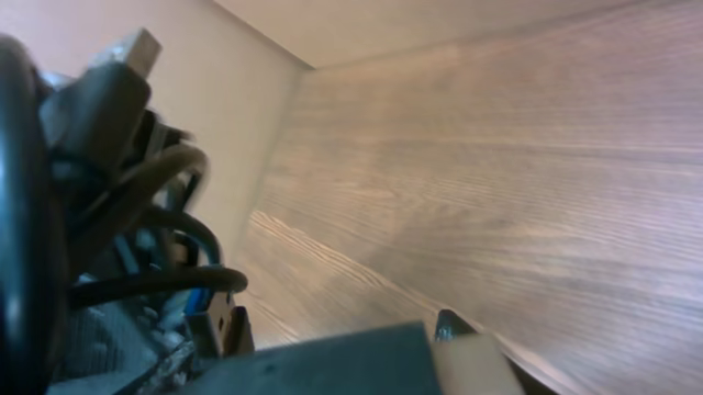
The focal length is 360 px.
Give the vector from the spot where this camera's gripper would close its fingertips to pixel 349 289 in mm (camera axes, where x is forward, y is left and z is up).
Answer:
(461, -3, -111)

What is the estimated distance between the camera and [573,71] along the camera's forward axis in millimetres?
397

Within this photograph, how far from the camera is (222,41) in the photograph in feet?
2.734

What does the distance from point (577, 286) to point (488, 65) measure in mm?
308

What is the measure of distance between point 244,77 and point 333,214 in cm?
46.4

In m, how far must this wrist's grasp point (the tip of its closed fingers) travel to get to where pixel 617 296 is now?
0.321

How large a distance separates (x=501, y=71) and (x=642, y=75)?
0.157 m

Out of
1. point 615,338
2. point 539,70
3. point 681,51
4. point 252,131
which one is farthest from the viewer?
point 252,131

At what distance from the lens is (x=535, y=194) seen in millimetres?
387

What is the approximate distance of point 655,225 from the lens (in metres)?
0.303

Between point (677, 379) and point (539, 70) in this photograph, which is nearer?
point (677, 379)

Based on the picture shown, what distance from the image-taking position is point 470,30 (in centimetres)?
51.0

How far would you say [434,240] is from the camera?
46.7cm

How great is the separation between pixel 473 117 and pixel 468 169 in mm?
75

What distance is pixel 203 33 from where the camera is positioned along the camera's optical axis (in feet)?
2.646

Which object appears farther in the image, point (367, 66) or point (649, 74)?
point (367, 66)

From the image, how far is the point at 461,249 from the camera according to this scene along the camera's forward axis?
1.420ft

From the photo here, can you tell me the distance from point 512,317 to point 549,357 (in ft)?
0.155

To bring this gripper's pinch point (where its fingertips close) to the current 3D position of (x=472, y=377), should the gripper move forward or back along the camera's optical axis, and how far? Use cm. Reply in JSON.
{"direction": "back", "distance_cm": 2.7}

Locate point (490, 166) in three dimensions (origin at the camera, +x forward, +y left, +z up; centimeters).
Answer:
(43.9, -17.5, 3.6)

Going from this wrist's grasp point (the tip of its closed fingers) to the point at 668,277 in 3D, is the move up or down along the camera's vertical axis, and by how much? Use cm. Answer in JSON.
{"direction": "down", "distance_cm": 3.1}

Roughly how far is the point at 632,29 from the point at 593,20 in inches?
1.74

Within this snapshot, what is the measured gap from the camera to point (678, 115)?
31.4 centimetres

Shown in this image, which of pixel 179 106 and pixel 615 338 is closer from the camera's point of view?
pixel 615 338

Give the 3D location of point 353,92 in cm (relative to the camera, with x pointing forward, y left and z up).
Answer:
(72.0, -1.0, 20.8)

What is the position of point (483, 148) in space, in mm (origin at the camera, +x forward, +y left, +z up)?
(454, -173, 60)

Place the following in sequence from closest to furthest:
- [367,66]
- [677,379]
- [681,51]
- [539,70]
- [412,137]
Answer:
[677,379] → [681,51] → [539,70] → [412,137] → [367,66]
